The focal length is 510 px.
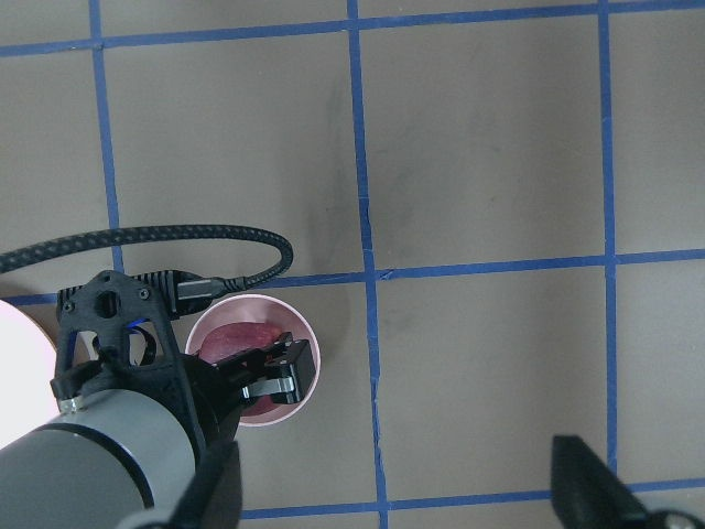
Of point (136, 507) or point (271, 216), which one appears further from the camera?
point (271, 216)

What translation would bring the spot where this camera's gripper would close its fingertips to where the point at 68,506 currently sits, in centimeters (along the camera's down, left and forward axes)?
(2.8, 11.4, 2.2)

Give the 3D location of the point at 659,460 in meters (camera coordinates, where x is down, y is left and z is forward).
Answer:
(0.198, -0.312, 0.520)

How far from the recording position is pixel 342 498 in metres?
0.522

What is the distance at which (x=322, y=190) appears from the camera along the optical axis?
19.39 inches

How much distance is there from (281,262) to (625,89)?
1.205ft

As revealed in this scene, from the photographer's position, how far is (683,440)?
518mm

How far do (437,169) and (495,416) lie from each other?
25.3 centimetres

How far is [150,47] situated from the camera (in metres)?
0.479

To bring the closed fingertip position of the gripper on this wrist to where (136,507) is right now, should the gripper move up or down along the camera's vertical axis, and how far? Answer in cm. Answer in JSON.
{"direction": "down", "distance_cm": 4.2}

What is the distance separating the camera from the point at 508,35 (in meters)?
0.480

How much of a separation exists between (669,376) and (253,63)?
51.1 centimetres

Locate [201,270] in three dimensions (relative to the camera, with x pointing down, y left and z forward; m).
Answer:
(0.004, 0.149, 0.499)

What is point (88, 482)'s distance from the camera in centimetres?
19.4

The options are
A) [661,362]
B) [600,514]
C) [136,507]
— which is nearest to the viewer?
[600,514]

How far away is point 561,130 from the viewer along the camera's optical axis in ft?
1.603

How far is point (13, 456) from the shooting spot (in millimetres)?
189

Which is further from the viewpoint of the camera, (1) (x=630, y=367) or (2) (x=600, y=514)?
(1) (x=630, y=367)

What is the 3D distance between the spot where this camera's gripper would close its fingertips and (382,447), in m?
0.379

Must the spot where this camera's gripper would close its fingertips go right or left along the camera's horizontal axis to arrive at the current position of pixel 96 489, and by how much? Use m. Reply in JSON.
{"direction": "left", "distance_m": 0.111}

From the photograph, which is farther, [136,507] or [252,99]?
[252,99]

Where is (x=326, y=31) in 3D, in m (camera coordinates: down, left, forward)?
(-0.220, 0.026, 0.479)

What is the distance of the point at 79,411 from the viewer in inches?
9.00

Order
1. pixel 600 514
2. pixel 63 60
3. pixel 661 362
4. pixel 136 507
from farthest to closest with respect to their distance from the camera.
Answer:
pixel 661 362 > pixel 63 60 > pixel 136 507 > pixel 600 514

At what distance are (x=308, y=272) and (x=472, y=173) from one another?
0.184 metres

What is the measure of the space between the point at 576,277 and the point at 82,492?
0.453 meters

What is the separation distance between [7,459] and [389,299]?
1.172 feet
